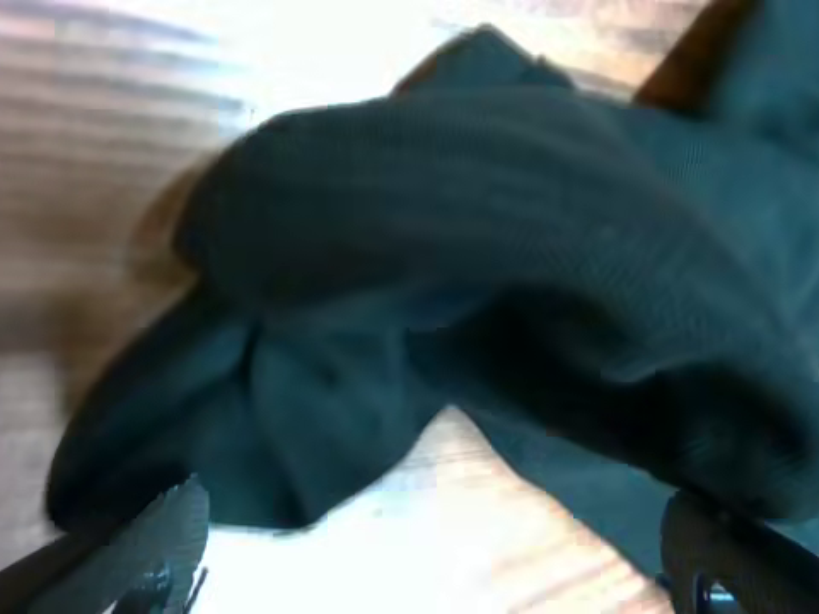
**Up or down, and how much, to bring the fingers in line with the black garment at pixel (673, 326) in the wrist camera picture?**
up by 28mm

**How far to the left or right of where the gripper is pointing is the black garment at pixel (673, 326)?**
right by 41mm

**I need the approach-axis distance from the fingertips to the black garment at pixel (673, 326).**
13mm

